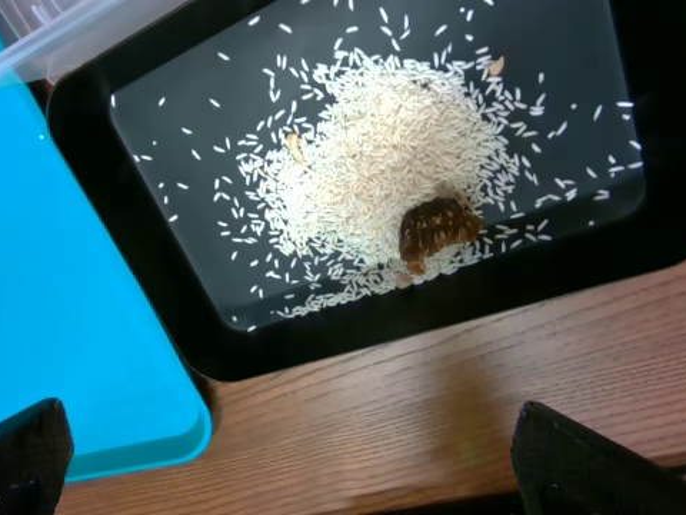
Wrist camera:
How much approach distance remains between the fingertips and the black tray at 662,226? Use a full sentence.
Moving straight along its axis, the tool tip reaches the level of the black tray at 662,226 after 5.2 in.
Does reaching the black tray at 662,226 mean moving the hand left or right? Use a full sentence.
For alignment with the black tray at 662,226, the direction of travel is right.
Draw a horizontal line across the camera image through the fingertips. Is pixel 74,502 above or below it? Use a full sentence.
Pixel 74,502 appears below the fingertips in the camera image.
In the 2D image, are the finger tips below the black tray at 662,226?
Yes.
